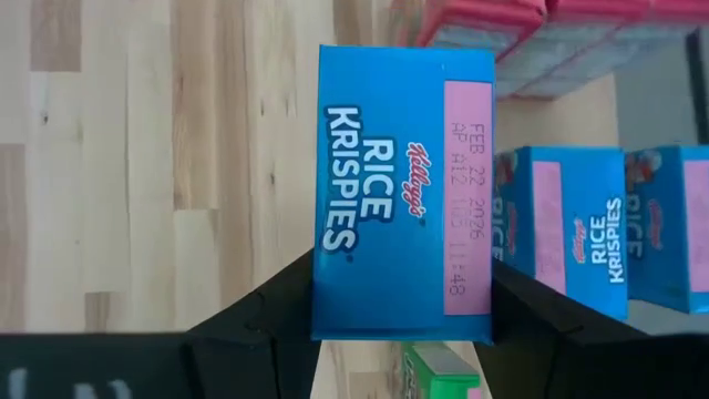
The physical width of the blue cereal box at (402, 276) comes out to 41 millimeters.
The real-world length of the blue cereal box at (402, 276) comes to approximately 69 millimeters.
